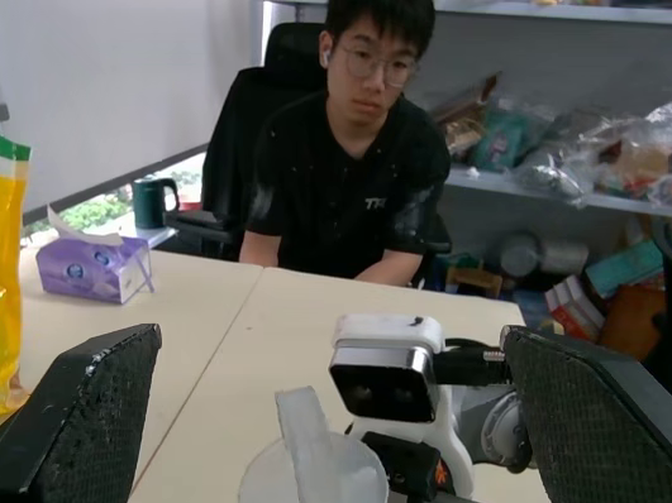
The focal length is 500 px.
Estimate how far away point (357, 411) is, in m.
0.24
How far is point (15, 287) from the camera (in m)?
0.46
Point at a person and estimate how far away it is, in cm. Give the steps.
Position in the image: (367, 163)
Edges: (267, 121), (447, 148)
Size in the image = sqrt((447 - 267)^2 + (148 - 121)^2) = 182 px
True size: about 36.2 cm
Depth = focal length * true size / size in the image = 500 * 36.2 / 182 = 99.5 cm
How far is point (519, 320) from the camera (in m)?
0.70
